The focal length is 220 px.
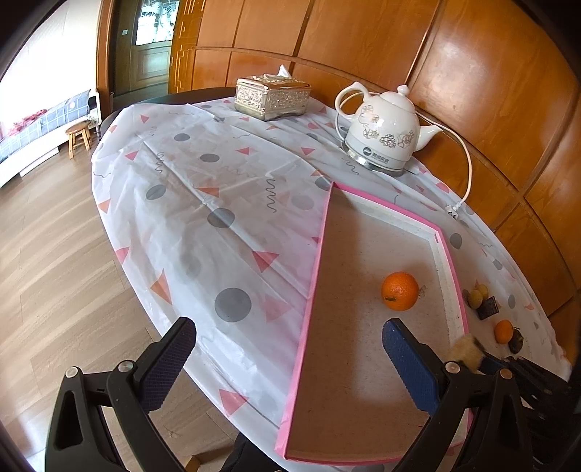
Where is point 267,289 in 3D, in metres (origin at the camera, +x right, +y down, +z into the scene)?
(-0.019, 0.032, 0.194)

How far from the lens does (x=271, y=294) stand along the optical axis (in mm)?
192

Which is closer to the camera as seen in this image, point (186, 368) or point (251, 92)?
point (186, 368)

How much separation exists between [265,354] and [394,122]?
428 mm

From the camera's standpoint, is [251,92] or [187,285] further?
[251,92]

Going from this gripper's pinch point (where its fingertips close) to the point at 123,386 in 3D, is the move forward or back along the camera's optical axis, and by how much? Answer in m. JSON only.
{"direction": "back", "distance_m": 0.082}

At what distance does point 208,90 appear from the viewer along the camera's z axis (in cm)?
57.6

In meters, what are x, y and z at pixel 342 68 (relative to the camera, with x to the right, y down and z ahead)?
(0.151, -0.521, 0.457)

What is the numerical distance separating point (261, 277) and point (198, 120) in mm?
408

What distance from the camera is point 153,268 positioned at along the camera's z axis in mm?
196

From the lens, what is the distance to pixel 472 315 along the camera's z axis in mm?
235

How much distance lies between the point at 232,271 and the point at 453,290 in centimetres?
26.0

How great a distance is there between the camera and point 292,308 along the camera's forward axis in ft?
0.618

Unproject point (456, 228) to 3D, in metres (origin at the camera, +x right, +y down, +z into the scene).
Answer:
(0.306, -0.044, 0.322)

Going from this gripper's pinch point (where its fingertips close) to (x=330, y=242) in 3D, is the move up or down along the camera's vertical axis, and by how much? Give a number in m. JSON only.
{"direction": "up", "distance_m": 0.047}

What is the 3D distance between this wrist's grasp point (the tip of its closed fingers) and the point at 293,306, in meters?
0.061

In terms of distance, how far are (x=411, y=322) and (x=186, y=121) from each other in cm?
54.0

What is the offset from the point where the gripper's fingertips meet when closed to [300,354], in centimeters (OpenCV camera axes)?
(0.8, 3.3, 0.7)

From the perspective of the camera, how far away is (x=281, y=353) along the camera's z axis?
0.538ft

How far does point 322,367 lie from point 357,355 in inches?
1.33

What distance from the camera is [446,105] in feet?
1.105

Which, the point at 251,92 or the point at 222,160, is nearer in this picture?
the point at 222,160

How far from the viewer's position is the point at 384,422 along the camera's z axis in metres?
0.135

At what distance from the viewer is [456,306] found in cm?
20.7

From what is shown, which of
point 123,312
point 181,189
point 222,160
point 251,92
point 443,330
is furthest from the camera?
point 123,312

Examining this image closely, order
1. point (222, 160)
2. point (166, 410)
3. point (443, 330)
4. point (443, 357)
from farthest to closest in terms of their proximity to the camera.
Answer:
point (166, 410), point (222, 160), point (443, 330), point (443, 357)

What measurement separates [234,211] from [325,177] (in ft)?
0.525
